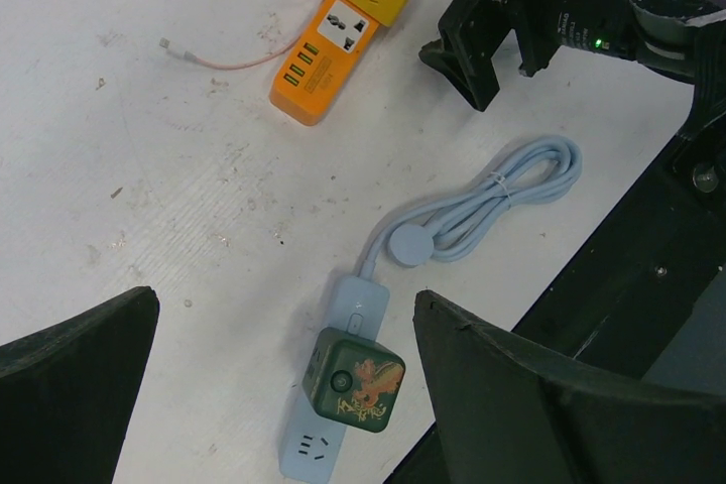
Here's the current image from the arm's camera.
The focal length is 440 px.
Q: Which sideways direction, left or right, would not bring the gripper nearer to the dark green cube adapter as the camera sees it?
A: left
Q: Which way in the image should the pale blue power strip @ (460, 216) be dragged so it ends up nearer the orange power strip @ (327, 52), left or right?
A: left
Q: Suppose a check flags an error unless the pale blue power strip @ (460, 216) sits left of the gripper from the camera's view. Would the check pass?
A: no
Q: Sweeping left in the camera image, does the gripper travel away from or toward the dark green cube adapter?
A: away from
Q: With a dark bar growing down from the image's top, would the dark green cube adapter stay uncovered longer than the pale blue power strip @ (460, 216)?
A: yes
